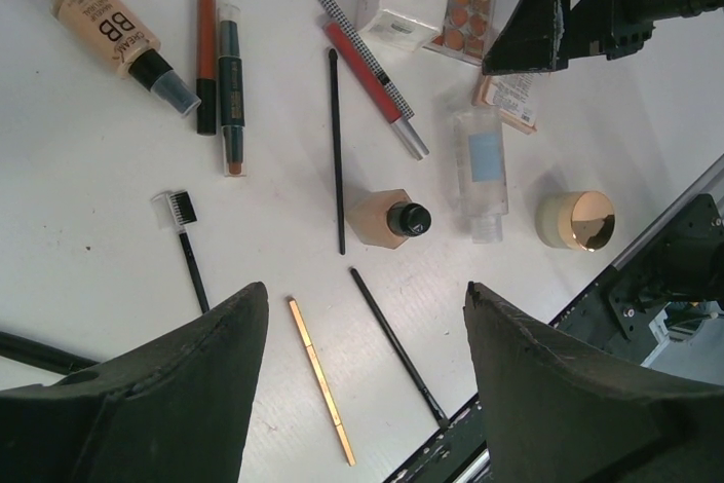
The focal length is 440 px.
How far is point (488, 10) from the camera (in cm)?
40.1
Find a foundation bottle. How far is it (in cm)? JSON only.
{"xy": [90, 10], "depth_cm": 26.5}
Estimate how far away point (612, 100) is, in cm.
46.9
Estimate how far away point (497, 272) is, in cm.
42.5
